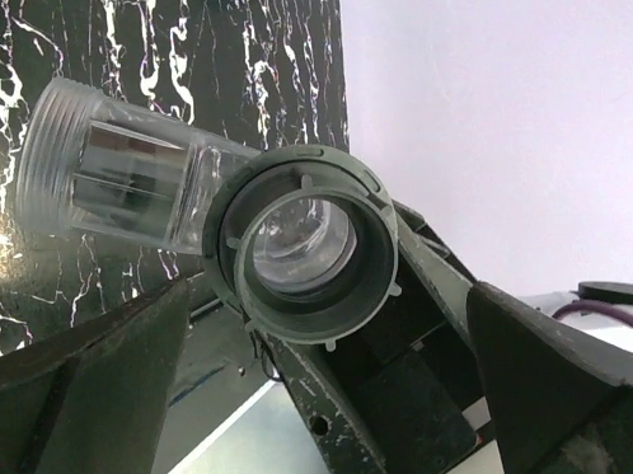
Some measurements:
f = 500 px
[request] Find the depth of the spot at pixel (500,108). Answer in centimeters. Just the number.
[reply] 75.9
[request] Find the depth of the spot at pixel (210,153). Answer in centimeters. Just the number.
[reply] 19.2
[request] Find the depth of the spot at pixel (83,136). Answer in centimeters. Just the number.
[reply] 17.4
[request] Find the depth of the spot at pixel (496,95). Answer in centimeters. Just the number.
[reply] 75.7
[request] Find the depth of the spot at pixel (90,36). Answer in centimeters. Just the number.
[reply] 36.8
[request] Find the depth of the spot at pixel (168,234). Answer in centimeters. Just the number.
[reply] 19.3
